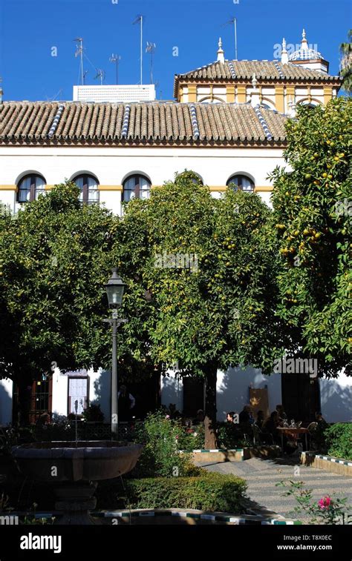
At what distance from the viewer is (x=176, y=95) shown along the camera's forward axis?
43.3 m

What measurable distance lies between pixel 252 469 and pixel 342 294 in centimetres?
737

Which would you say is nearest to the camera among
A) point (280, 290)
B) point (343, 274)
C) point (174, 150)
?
point (343, 274)

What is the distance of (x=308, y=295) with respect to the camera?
12719mm

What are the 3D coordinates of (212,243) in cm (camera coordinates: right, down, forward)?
(89, -90, 1617)

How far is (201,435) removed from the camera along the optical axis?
1977 centimetres

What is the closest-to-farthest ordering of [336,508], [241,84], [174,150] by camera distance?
[336,508], [174,150], [241,84]

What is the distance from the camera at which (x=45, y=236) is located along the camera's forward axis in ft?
63.3

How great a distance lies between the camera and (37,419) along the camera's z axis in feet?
77.1

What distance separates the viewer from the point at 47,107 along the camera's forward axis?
28.4 m

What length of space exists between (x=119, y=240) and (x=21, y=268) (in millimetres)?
3204

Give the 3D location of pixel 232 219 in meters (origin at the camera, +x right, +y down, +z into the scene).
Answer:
(1.39, -1.49, 16.45)

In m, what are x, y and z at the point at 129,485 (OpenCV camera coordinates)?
(-0.74, 3.28, 10.73)

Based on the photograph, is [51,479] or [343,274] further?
[343,274]

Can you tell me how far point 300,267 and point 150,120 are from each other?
55.9 feet

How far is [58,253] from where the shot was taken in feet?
61.2

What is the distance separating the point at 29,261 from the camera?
18.2 m

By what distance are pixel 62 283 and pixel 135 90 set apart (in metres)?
25.6

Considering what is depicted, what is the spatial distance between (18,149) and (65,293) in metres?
9.31

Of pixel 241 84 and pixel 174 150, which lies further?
pixel 241 84

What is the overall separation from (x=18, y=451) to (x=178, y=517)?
2.90 metres

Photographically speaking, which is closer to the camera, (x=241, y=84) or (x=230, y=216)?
(x=230, y=216)

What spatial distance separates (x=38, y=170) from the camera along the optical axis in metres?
25.6
